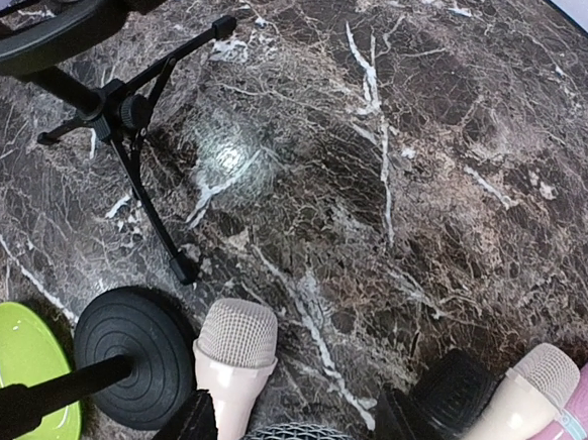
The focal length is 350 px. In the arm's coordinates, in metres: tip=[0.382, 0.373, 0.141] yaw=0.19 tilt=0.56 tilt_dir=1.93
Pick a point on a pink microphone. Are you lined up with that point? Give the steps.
Pink microphone: pixel (561, 435)
Where the gripper would land: (296, 407)
Offset right in the picture ≈ 0.166 m
Offset up in the picture ≈ -0.075 m
Picture right, in the arm's axes = (cos(yaw), sin(yaw)) = (cos(0.19), sin(0.19)) = (0.982, 0.189)
Picture up, in the arm's axes = (-sin(yaw), cos(yaw)) = (-0.189, 0.982)
Move = offset right × picture right + offset up × picture up = 0.166 × (0.982, 0.189) + (-0.075) × (-0.189, 0.982) = (0.177, -0.042) m
New position = tip + move = (0.382, 0.373) + (0.177, -0.042) = (0.559, 0.331) m
Distance to move = √(0.177² + (-0.042)²) = 0.182 m
Lined up (within 0.02 m)? 0.182 ≥ 0.02, so no
